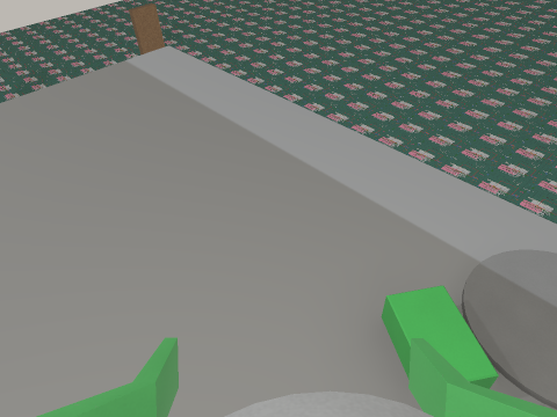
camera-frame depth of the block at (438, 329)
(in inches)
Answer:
7.1 in from the camera.
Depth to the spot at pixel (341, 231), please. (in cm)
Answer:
Its depth is about 25.6 cm.
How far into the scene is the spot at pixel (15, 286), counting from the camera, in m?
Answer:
That's 0.233 m.
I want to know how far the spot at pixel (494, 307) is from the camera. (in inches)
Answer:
Roughly 8.1 in.
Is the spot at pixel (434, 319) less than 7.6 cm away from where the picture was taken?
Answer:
No
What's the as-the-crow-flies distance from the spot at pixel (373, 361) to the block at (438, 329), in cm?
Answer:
Looks like 3.4 cm.
